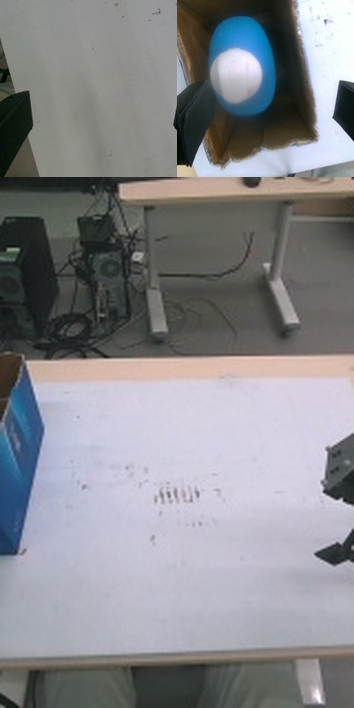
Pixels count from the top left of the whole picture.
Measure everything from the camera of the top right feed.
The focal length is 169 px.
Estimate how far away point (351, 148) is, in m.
0.31
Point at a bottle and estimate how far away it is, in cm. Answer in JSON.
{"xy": [266, 64], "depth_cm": 12.6}
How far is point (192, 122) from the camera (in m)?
0.07
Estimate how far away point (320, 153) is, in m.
0.31
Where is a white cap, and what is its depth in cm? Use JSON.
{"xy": [236, 77], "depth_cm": 9.7}
